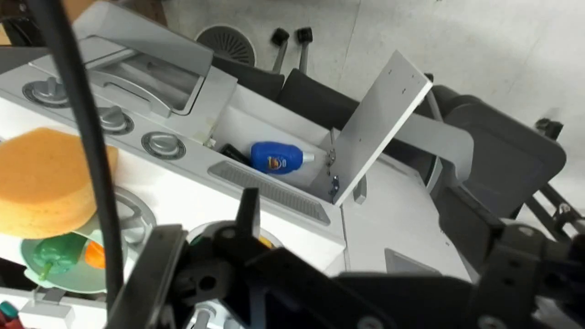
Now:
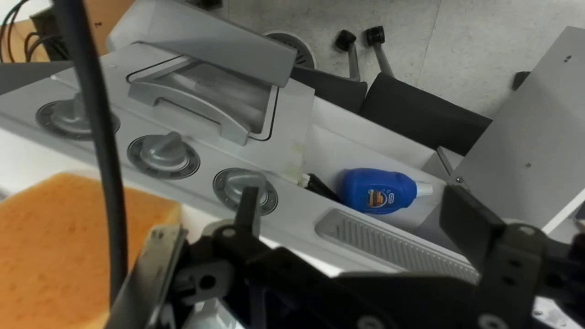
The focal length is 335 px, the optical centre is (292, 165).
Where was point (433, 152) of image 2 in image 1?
[328, 132]
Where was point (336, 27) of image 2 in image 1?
[273, 25]
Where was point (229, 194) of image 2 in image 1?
[152, 146]
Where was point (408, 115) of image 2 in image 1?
[312, 104]
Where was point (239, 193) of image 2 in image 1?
[158, 145]
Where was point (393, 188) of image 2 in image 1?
[285, 155]
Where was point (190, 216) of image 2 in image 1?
[123, 155]
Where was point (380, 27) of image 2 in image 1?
[308, 28]
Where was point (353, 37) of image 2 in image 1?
[287, 35]
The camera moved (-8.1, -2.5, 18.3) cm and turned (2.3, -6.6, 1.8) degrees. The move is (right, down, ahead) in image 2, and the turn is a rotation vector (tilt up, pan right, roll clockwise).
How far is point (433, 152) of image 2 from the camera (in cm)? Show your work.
In image 1: (328, 132)
Lens distortion: small
Without the rotation = (328, 132) rotated by (-2.3, 6.6, -1.8) degrees = (367, 143)
Shift in x = 367 − 433 = -66 px
Pixels from centre = 367 − 292 = 75 px
Depth = (focal length × move right − pixels from centre × move ahead) / shift = (335 × (-8.1) − 75 × 18.3) / (-66) = (-2713.5 − 1372.5) / (-66) = -4086 / (-66) = 61.9 cm
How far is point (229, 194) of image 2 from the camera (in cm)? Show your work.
In image 1: (152, 146)
Lens distortion: small
Without the rotation = (152, 146) rotated by (-2.3, 6.6, -1.8) degrees = (195, 164)
Shift in x = 195 − 229 = -34 px
Pixels from centre = 195 − 292 = -97 px
Depth = (focal length × move right − pixels from centre × move ahead) / shift = (335 × (-8.1) − (-97) × 18.3) / (-34) = (-2713.5 − (-1775.1)) / (-34) = -938.4 / (-34) = 27.6 cm
